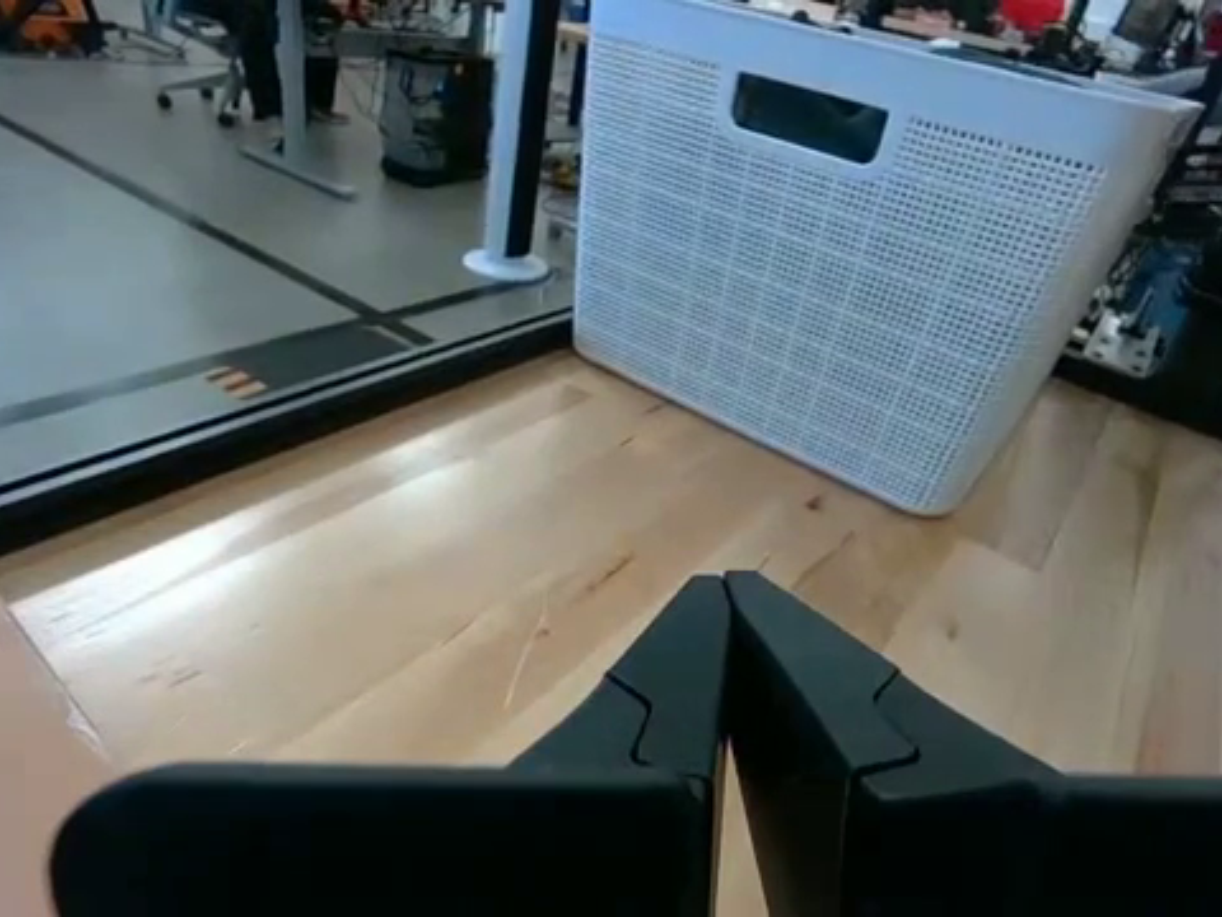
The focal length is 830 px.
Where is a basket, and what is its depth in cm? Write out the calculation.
Location: (836, 296)
Opposite edges: (582, 205), (1080, 312)
Size in the image = √((1080 − 582)² + (312 − 205)²) = 509 px
Real size ≈ 28.1 cm
Distance from the camera = focal length × real size ÷ size in the image = 830 × 28.1 ÷ 509 = 45.8 cm
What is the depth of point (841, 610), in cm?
38.0
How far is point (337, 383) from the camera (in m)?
0.438
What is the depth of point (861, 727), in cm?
6.4
